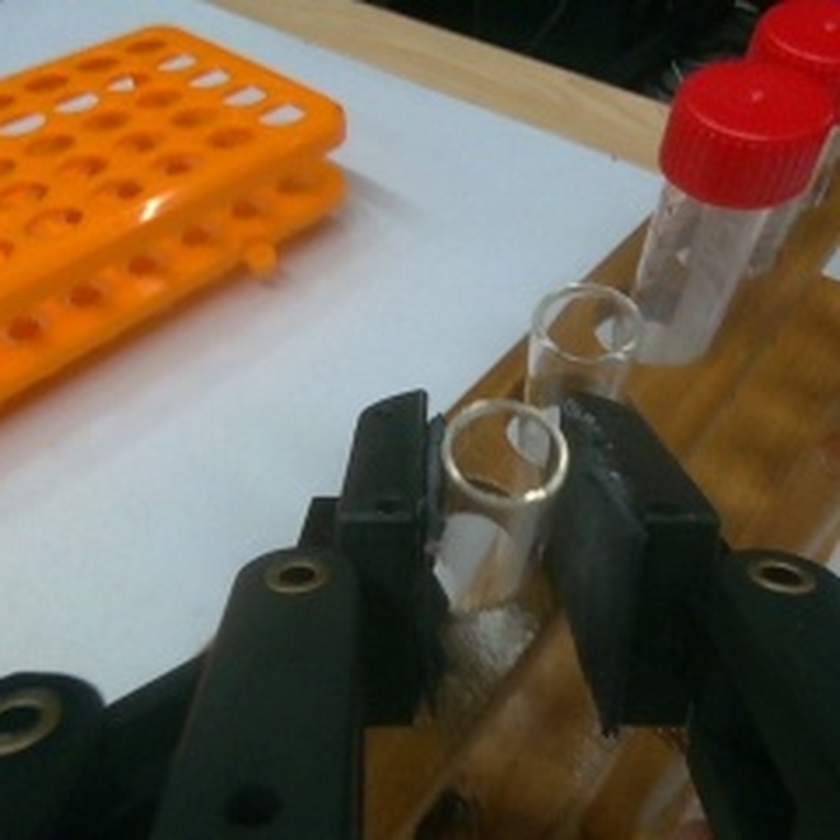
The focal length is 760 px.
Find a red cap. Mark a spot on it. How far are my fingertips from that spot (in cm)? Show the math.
Where the fingertips would meet: at (479, 463), depth ≈ 11.2 cm
Red cap: at (750, 113), depth ≈ 9.9 cm
Ahead = object depth − fingertip depth = 9.9 − 11.2 = -1.3 cm
Right of the fingertips ≈ 3.5 cm
Down from the fingertips ≈ -4.6 cm
Distance = √(ahead² + right² + down²) = √((-1.3)² + 3.5² + (-4.6)²) = 5.9 cm
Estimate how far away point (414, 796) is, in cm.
7.9
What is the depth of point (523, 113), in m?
0.405
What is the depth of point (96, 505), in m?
0.221
